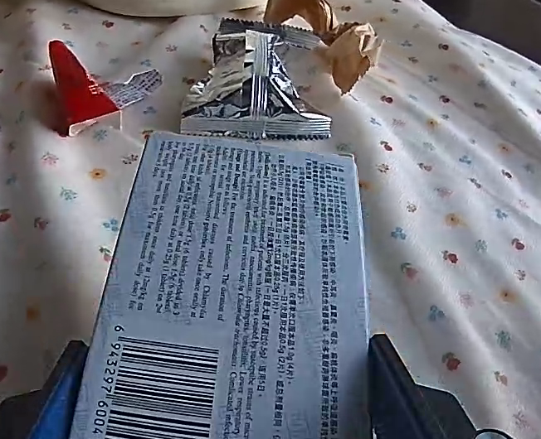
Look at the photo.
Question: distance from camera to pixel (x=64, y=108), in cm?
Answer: 22.4 cm

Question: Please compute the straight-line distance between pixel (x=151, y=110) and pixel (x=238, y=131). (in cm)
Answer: 4.9 cm

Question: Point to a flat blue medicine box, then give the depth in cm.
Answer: (x=235, y=317), 11.0 cm

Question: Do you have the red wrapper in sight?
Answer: yes

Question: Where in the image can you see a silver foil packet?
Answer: (x=255, y=77)

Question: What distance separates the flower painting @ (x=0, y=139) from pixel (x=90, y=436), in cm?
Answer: no flower painting visible

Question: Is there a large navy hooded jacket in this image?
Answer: no

